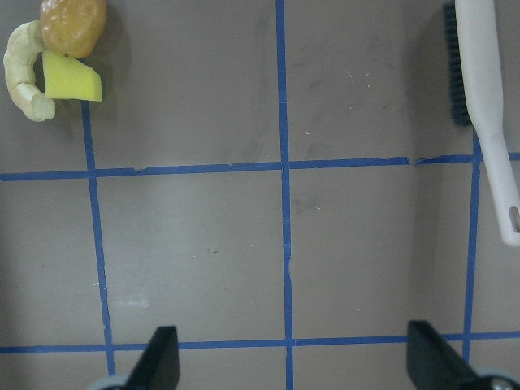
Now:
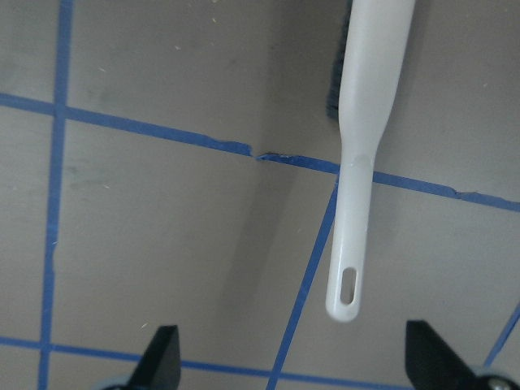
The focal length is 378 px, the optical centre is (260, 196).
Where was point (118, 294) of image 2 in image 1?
[335, 288]
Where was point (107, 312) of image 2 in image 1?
[329, 305]
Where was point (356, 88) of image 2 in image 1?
[477, 95]
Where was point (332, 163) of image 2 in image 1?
[466, 155]
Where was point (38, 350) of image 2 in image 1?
[284, 347]
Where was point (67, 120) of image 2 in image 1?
[290, 170]
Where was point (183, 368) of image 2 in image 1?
[392, 344]
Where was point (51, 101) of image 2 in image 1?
[279, 160]
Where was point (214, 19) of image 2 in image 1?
[369, 86]
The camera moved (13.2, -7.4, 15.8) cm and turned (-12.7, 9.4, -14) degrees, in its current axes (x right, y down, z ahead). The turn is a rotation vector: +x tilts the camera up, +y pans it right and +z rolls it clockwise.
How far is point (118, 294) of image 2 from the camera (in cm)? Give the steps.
In image 1: (335, 288)
Lens distortion: small
With the camera's turn undone = (335, 288) rotated by (12.7, -9.4, 14) degrees = (258, 210)
Parallax in x = 258 - 118 = 140 px
Pixels from centre = 258 - 260 = -2 px
Depth = (focal length * move right - pixels from centre * move ahead) / parallax = (378 * 13.2 - (-2) * 15.8) / 140 = (4989.6 - (-31.6)) / 140 = 5021.2 / 140 = 35.9 cm
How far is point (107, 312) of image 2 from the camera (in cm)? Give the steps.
In image 1: (329, 305)
Lens distortion: small
With the camera's turn undone = (329, 305) rotated by (12.7, -9.4, 14) degrees = (248, 224)
Parallax in x = 248 - 107 = 141 px
Pixels from centre = 248 - 260 = -12 px
Depth = (focal length * move right - pixels from centre * move ahead) / parallax = (378 * 13.2 - (-12) * 15.8) / 141 = (4989.6 - (-189.6)) / 141 = 5179.2 / 141 = 36.7 cm
